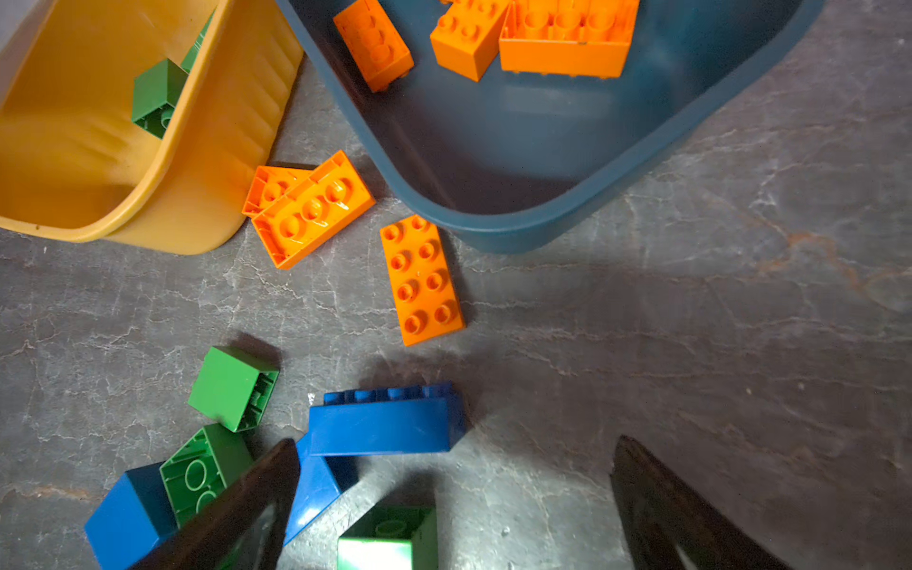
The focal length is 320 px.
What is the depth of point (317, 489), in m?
0.150
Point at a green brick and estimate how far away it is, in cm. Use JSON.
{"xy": [391, 541], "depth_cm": 12.3}
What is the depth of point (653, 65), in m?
0.167
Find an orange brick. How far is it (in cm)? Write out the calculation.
Location: (429, 309)
Opposite edges: (402, 221), (435, 337)
Size in the image = √((435 - 402)² + (337 - 221)²) = 121 px
Real size ≈ 6.2 cm
Depth = focal length × real size / size in the image = 320 × 6.2 / 121 = 16.4 cm
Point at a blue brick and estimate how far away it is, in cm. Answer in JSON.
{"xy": [387, 420], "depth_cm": 13.3}
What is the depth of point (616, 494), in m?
0.093
